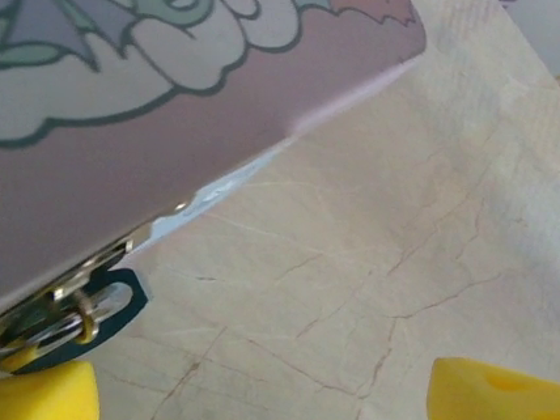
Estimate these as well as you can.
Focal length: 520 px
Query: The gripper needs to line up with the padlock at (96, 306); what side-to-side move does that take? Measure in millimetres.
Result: 29 left
